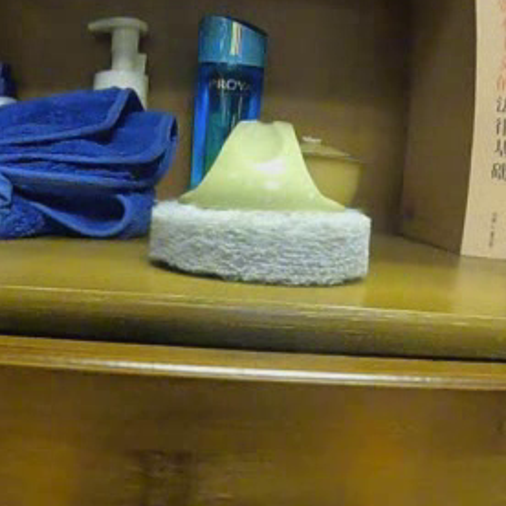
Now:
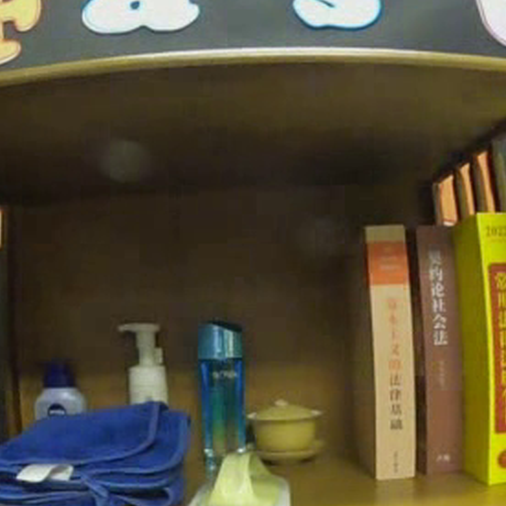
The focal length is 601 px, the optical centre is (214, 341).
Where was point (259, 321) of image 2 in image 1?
[291, 38]
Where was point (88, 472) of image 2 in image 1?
out of view
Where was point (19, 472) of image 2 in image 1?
out of view
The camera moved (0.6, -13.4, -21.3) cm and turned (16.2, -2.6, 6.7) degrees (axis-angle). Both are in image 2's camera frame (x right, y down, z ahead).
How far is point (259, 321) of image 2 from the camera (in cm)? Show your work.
Same point in image 1: (291, 38)
Lens distortion: too large to triangulate
Estimated depth ≈ 73.6 cm
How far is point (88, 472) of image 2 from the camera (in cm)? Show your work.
Same point in image 1: out of view, so can't triangulate
Estimated depth ≈ 48.9 cm
